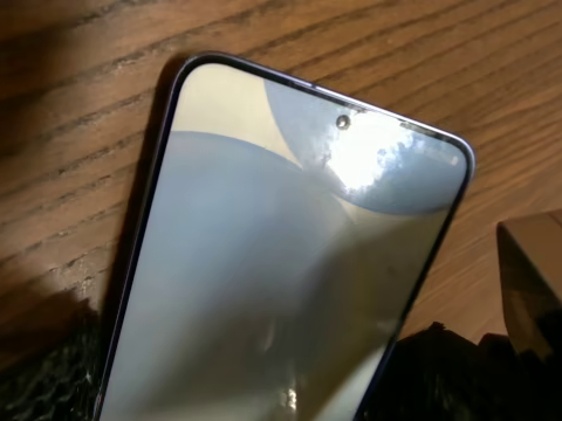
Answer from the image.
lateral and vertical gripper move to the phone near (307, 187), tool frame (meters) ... right: 0.01, up: 0.04
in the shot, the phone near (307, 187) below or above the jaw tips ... above
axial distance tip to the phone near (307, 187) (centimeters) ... 2
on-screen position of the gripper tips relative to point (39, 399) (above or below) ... above
